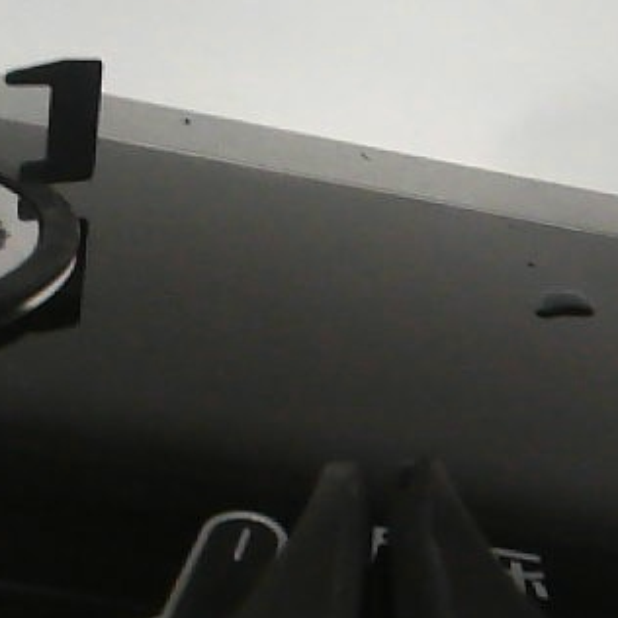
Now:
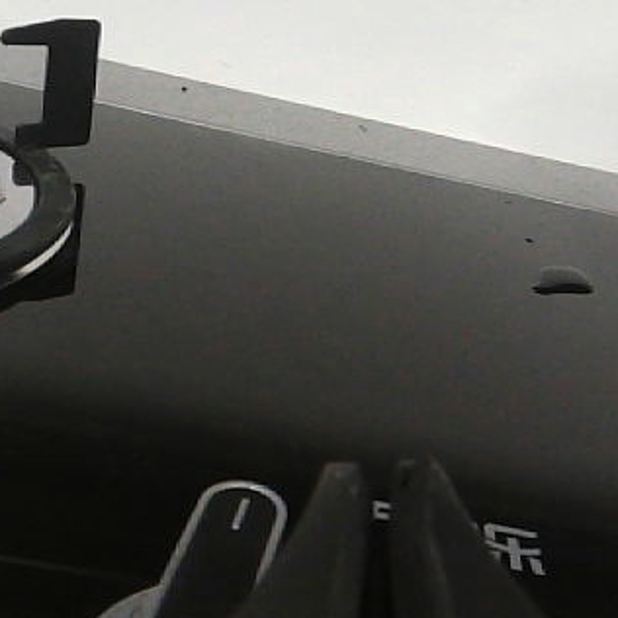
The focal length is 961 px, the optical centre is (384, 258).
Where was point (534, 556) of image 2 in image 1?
[538, 580]
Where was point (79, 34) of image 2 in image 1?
[81, 73]
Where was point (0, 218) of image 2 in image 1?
[6, 253]
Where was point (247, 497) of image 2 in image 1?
[248, 528]
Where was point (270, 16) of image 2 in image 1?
[270, 49]
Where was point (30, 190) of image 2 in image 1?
[34, 226]
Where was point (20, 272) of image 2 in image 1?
[26, 307]
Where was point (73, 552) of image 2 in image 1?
[78, 582]
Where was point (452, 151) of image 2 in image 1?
[453, 178]
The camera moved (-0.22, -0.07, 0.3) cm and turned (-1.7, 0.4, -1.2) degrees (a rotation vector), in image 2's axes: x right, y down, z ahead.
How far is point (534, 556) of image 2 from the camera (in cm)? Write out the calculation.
Same point in image 1: (538, 580)
Lens distortion: small
Without the rotation = (538, 580) rotated by (1.7, -0.4, 1.2) degrees = (523, 551)
Disparity in x = 523 - 534 = -11 px
Pixels from centre = 523 - 384 = 139 px
Depth = (focal length * move right - pixels from centre * move ahead) / disparity = (961 * (-0.22) - 139 * 0.3) / (-11) = (-211.42 - 41.7) / (-11) = -253.12 / (-11) = 23.0 cm
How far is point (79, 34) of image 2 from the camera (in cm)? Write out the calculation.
Same point in image 1: (81, 73)
Lens distortion: small
Without the rotation = (81, 73) rotated by (1.7, -0.4, 1.2) degrees = (76, 36)
Disparity in x = 76 - 79 = -3 px, too small to triangulate
Depth by eye ~ 37.0 cm
